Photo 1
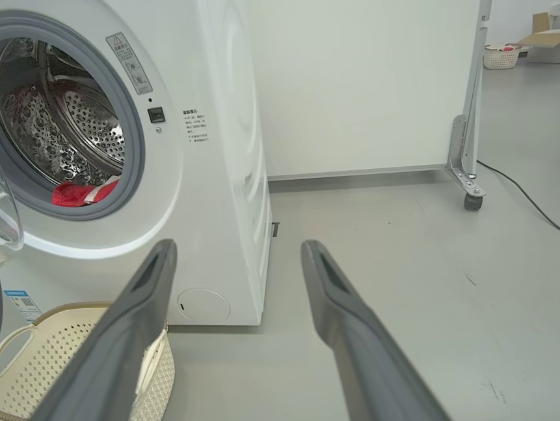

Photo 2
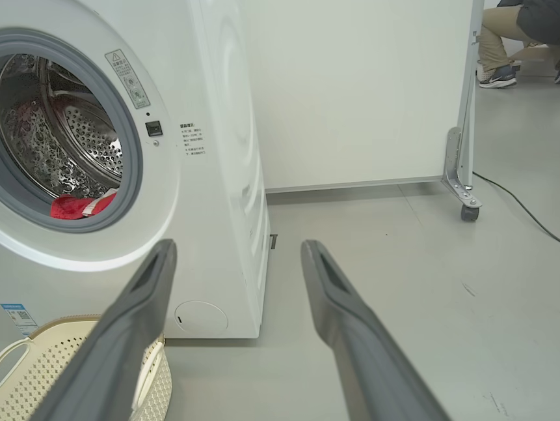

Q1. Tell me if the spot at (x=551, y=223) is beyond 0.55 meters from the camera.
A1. Yes.

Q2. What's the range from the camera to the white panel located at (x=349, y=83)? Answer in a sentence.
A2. The camera is separated from the white panel located at (x=349, y=83) by 0.882 meters.

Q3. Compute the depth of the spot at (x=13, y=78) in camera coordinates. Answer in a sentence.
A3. Along the camera's viewing axis, the spot at (x=13, y=78) is 0.482 meters out.

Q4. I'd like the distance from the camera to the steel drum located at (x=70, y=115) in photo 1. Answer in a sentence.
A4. Looking through the camera, the steel drum located at (x=70, y=115) in photo 1 is about 0.617 meters away.

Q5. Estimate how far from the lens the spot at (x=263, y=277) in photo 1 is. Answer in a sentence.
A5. The photo places the spot at (x=263, y=277) in photo 1 at a depth of 0.664 meters.

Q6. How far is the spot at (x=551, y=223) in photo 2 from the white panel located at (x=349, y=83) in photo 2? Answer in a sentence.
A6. The distance separating the spot at (x=551, y=223) in photo 2 and the white panel located at (x=349, y=83) in photo 2 is roughly 0.609 meters.

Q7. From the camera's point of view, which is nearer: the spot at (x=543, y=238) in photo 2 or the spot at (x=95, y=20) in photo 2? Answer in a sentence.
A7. Looking at the spot at (x=543, y=238) in photo 2 and the spot at (x=95, y=20) in photo 2, the camera sits closer to the spot at (x=95, y=20) in photo 2.

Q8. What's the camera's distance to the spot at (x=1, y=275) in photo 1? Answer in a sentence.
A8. Measured from the camera, the spot at (x=1, y=275) in photo 1 is 0.541 meters away.

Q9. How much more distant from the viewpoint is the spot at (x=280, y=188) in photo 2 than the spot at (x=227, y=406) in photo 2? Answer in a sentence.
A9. Behind the spot at (x=227, y=406) in photo 2, at a greater camera distance, sits the spot at (x=280, y=188) in photo 2, by 0.562 meters.

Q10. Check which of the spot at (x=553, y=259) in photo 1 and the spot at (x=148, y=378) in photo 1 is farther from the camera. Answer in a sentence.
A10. Comparing the spot at (x=553, y=259) in photo 1 with the spot at (x=148, y=378) in photo 1, the object at greater depth is the spot at (x=553, y=259) in photo 1.

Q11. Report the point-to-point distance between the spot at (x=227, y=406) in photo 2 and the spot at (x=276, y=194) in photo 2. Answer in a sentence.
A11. As the crow flies, the spot at (x=227, y=406) in photo 2 to the spot at (x=276, y=194) in photo 2 is 0.769 meters.

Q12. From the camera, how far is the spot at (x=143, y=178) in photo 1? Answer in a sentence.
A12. The spot at (x=143, y=178) in photo 1 has a depth from the camera of 0.450 meters.

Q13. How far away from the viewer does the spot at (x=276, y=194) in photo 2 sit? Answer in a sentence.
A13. The spot at (x=276, y=194) in photo 2 has a depth from the camera of 1.168 meters.

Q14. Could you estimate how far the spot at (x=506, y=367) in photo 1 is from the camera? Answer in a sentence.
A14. Relative to the camera, the spot at (x=506, y=367) in photo 1 sits at a depth of 0.545 meters.

